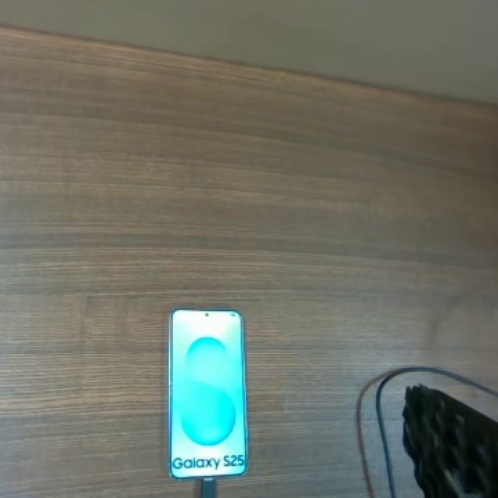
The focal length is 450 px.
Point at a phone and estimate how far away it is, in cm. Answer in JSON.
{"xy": [208, 364], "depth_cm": 41.3}
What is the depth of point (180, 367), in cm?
40.7
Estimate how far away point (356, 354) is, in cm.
46.4
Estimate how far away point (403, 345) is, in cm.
48.1
